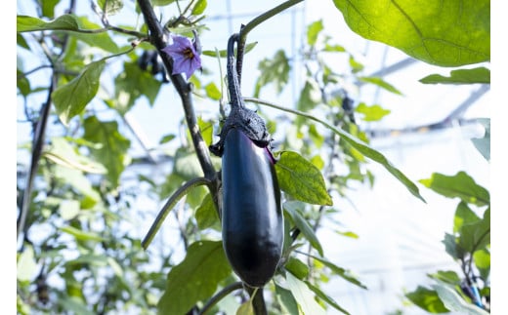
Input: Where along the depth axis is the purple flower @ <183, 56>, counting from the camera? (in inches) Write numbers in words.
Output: Thirty-two inches.
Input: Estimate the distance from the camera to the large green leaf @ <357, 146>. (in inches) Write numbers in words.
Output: Twenty-nine inches.
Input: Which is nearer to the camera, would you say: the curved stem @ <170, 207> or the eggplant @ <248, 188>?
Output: The eggplant.
